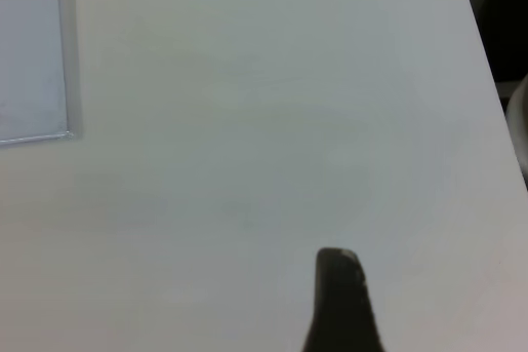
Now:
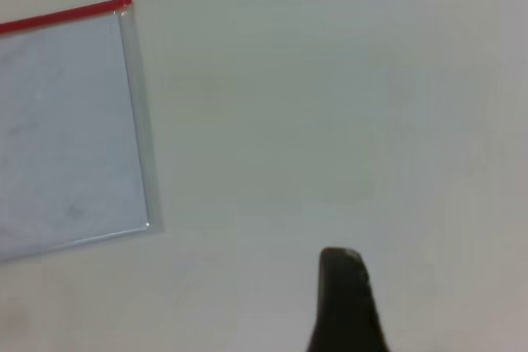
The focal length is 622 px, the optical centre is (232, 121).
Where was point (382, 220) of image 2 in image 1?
[295, 139]
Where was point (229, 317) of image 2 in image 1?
[139, 216]
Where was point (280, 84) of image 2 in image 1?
[206, 23]
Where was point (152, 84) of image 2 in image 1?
[82, 14]
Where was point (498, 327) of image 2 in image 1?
[398, 233]
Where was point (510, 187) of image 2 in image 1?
[410, 118]
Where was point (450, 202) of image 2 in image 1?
[357, 128]
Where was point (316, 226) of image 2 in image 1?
[232, 141]
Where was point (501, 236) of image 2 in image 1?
[402, 157]
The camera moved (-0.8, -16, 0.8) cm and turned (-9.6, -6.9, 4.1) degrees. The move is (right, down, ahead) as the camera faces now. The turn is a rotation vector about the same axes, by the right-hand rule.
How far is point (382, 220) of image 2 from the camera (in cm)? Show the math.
In image 1: (295, 139)
Lens distortion: small
Without the rotation = (295, 139) rotated by (9.6, 6.9, -4.1) degrees = (370, 26)
Disparity in y = 26 - 220 = -194 px
Pixels from centre = 26 - 121 = -95 px
Depth = (focal length * move down - pixels from centre * move ahead) / disparity = (622 * (-16) - (-95) * 0.8) / (-194) = (-9952 - (-76)) / (-194) = -9876 / (-194) = 50.9 cm
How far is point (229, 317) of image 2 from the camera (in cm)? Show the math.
In image 1: (139, 216)
Lens distortion: small
Without the rotation = (139, 216) rotated by (9.6, 6.9, -4.1) degrees = (219, 114)
Disparity in y = 114 - 317 = -203 px
Pixels from centre = 114 - 121 = -7 px
Depth = (focal length * move down - pixels from centre * move ahead) / disparity = (622 * (-16) - (-7) * 0.8) / (-203) = (-9952 - (-5.6)) / (-203) = -9946.4 / (-203) = 49.0 cm
